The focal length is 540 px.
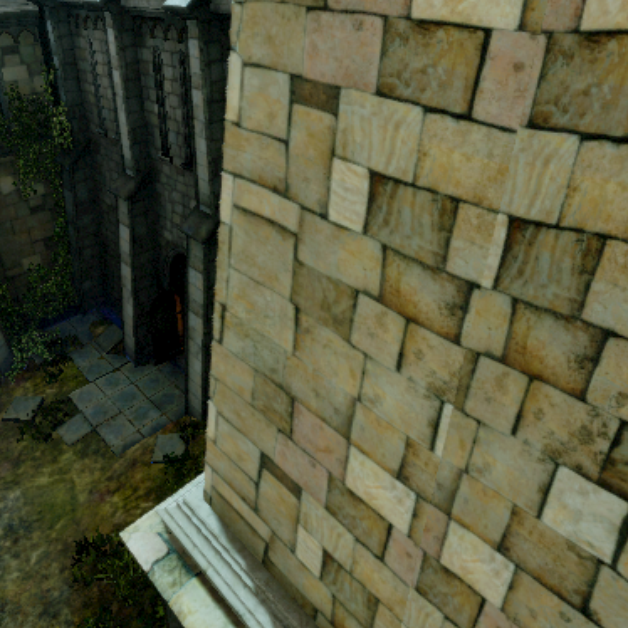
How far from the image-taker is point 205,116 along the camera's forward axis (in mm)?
9774

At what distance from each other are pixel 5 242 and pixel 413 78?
1589cm

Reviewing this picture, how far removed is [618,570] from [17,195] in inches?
642

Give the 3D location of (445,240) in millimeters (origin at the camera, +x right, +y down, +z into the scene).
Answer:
(613, -363, 2635)

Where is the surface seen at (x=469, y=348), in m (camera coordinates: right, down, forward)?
(0.73, 0.14, 2.78)

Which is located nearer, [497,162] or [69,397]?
[497,162]

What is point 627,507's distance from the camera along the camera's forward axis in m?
2.57

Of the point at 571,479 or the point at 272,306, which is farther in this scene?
the point at 272,306

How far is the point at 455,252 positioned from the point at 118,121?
1188 cm

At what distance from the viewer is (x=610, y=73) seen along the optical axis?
1.94 m

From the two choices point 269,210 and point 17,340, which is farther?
point 17,340

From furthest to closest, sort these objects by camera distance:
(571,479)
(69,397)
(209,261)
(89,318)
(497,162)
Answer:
(89,318), (69,397), (209,261), (571,479), (497,162)

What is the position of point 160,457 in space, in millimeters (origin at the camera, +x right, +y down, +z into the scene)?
(-3585, 3227, 12608)

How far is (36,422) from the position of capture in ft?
45.4

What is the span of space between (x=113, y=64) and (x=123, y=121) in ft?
4.40

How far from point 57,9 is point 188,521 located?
13356mm

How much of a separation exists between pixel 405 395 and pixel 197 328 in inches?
386

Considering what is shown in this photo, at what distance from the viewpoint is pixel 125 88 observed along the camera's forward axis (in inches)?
450

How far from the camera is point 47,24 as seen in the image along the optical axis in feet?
41.9

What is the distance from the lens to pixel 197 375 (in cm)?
1311

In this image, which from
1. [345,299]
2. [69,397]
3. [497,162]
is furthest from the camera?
[69,397]

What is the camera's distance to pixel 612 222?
214 cm

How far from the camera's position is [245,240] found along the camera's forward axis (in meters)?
3.67
